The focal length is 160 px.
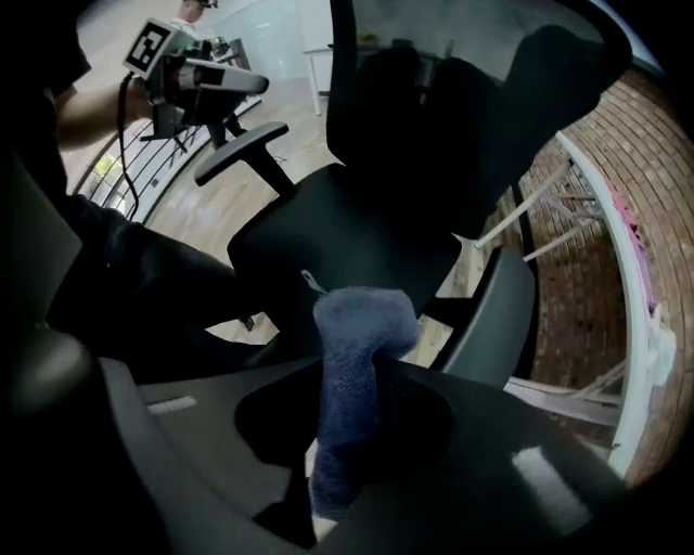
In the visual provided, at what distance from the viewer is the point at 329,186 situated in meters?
0.432

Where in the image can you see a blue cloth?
(351, 359)

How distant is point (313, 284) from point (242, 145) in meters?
0.348

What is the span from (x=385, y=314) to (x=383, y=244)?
291 millimetres

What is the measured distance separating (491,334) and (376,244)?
0.286 metres

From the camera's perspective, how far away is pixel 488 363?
12.5 centimetres

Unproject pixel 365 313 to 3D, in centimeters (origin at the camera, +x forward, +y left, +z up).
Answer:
(10.1, -1.0, -2.3)

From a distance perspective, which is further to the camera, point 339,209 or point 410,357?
point 410,357

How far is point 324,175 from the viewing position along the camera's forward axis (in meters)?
0.451

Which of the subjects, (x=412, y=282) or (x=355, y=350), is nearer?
(x=355, y=350)

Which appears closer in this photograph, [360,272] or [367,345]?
[367,345]

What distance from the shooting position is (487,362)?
12.5cm

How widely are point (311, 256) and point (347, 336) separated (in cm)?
29.5

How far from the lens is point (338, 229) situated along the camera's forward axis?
38.6 cm

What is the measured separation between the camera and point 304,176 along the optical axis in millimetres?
1080

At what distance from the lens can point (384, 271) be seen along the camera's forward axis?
13.76 inches

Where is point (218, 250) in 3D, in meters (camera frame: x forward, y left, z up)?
(0.939, 0.902, 0.178)

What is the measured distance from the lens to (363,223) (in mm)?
389
